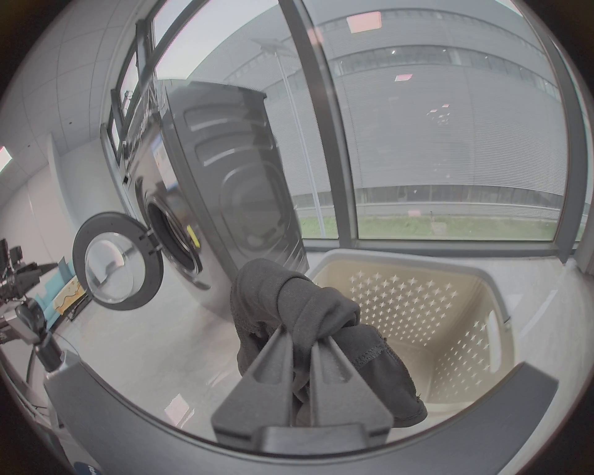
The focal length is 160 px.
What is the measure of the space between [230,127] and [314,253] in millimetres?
796

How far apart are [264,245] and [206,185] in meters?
0.244

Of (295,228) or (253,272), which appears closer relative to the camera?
(253,272)

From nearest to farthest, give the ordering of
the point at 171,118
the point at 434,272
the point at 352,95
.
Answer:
the point at 171,118 → the point at 434,272 → the point at 352,95

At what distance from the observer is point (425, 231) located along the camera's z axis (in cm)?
69.4

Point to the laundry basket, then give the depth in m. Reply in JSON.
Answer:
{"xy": [401, 259], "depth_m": 0.309}

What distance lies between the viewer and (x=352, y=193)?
2.389ft

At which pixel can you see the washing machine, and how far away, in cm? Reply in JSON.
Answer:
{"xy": [235, 172], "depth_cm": 38.2}

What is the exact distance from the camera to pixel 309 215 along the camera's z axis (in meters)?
0.933

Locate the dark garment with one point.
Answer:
(290,302)

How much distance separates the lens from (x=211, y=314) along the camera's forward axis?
2.440 feet

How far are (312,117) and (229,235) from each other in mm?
634

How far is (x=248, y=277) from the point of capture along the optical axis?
113mm

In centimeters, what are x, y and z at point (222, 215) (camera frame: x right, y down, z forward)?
(-17.5, -5.1, 35.4)

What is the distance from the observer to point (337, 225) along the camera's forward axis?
0.756 meters

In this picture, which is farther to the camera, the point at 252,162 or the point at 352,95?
the point at 352,95

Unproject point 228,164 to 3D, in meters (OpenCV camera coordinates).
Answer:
(-0.171, -0.181, 0.360)

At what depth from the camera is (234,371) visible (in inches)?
18.34

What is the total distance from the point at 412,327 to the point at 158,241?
3.370 ft

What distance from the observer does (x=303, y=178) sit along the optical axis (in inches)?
32.20
